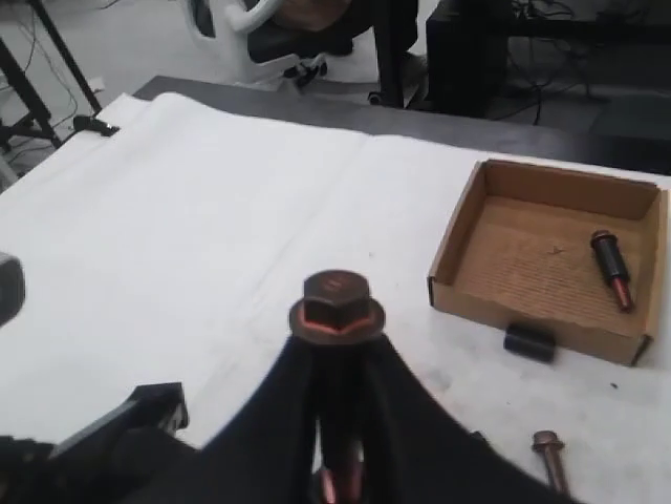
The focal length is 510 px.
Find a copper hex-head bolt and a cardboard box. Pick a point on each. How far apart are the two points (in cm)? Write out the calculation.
Copper hex-head bolt: pixel (337, 312), depth ≈ 10.4 cm
Cardboard box: pixel (514, 261), depth ≈ 44.6 cm
Gap across the image ≈ 15.4 cm
Depth gap = 44.6 - 10.4 = 34.2 cm
Distance = √(gap across the image² + depth gap²) = √(15.4² + 34.2²) = 37.5 cm
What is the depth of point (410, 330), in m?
0.417
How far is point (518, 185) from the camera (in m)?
0.488
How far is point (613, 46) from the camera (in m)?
1.904
